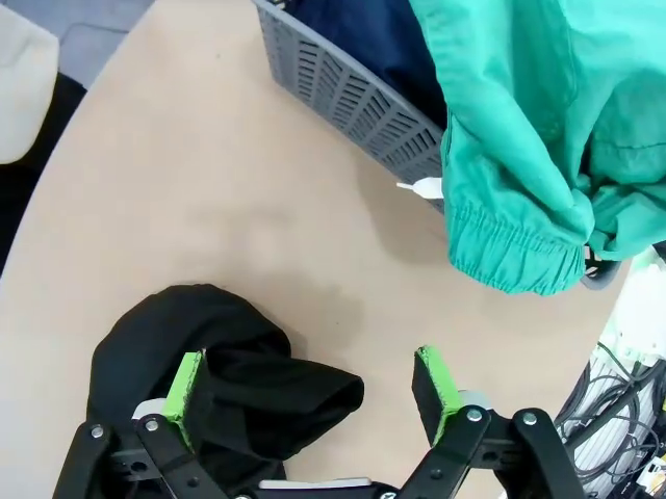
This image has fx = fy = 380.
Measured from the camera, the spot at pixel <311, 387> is 250 millimetres away.
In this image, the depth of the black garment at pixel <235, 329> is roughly 257 millimetres.
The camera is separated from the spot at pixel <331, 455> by 319 millimetres.
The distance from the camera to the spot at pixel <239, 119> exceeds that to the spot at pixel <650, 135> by 161 millimetres.
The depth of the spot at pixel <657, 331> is 437 millimetres.
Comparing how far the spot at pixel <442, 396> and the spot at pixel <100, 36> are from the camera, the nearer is the spot at pixel <442, 396>.
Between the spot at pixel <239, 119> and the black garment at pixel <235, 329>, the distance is 168 millimetres.
